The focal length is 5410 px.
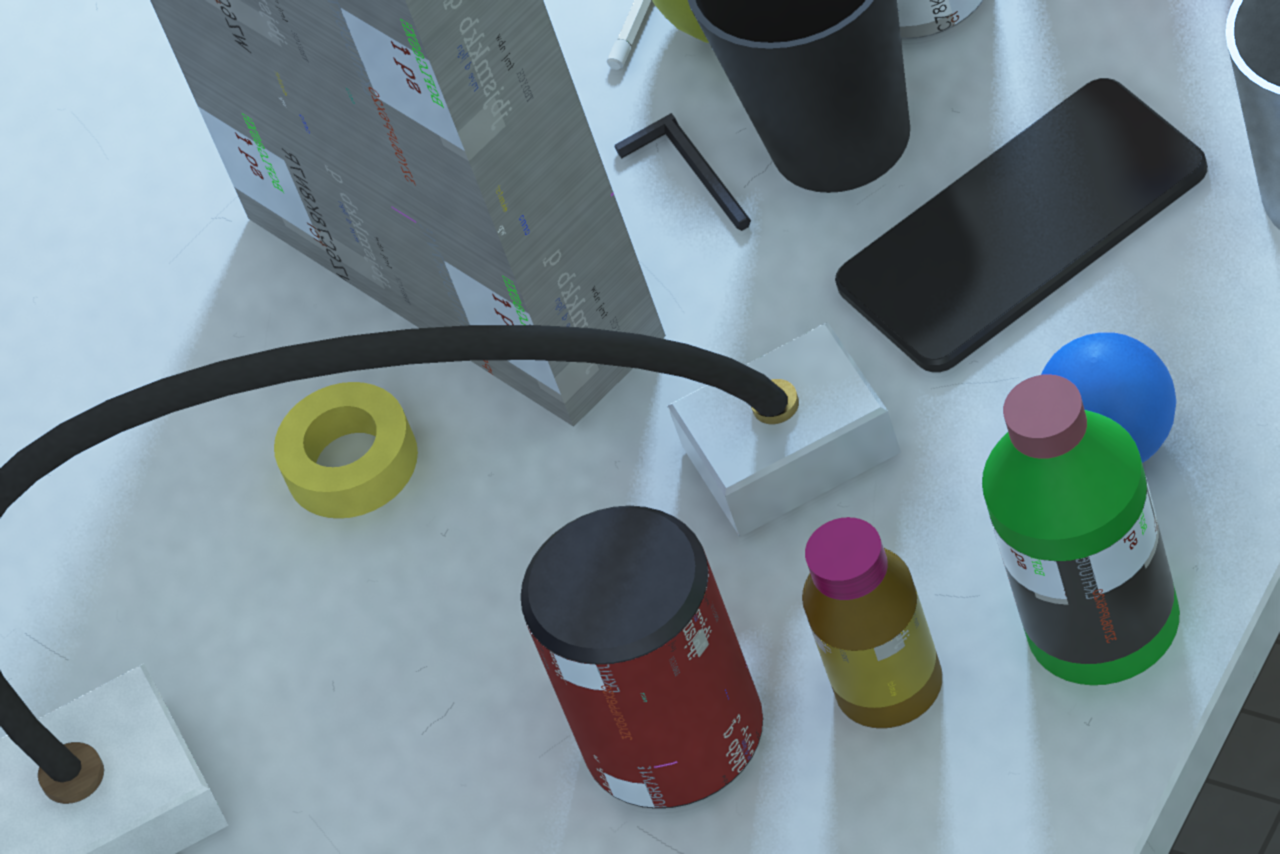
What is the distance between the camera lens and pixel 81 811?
7.104ft

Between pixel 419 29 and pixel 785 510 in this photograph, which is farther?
pixel 785 510

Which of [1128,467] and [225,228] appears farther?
[225,228]

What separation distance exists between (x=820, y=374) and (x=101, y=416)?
0.33m

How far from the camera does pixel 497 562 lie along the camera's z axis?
2233mm

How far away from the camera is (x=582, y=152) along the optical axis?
2.18 meters

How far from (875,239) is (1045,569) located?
26.5 centimetres

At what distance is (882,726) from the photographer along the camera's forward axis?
2.14 m

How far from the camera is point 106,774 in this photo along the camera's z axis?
2.17 meters

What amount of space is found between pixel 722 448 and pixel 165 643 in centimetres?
24.9

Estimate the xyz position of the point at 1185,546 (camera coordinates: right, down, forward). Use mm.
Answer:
(218, 48, 2158)

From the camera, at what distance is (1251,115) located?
2.19 m

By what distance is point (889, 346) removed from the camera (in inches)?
88.77

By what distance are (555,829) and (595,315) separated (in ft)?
0.75

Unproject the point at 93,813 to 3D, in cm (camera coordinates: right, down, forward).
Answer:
(-21.9, 15.5, 216.3)

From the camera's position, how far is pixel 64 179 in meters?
2.42

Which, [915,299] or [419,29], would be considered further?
[915,299]
